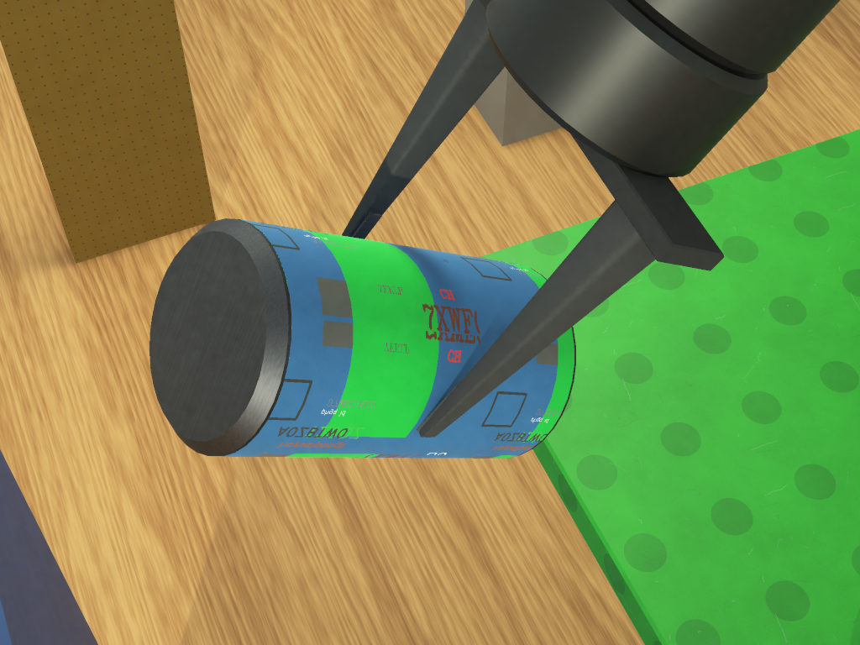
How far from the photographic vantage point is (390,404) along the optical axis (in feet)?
1.162

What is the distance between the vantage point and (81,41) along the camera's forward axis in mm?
1494

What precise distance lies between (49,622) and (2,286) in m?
1.062

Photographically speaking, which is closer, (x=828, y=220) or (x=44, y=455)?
(x=828, y=220)

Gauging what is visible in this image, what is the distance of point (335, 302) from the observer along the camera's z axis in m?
0.338

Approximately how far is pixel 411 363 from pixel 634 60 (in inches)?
4.30

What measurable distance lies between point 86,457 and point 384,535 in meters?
0.390

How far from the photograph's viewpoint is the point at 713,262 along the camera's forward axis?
31.0 cm

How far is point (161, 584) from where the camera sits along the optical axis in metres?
1.471

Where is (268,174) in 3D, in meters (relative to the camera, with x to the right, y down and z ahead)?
(-0.240, -0.220, 1.875)

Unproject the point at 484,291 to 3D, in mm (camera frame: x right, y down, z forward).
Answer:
(16, -9, 383)

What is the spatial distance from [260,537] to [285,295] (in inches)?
48.11

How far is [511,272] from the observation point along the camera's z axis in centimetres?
40.4

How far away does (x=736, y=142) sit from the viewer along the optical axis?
1.920 m

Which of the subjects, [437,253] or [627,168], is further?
[437,253]

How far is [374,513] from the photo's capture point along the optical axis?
1529 mm

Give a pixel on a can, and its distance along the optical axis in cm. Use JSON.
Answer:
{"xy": [343, 348], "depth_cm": 33.7}

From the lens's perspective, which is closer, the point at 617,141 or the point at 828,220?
the point at 617,141
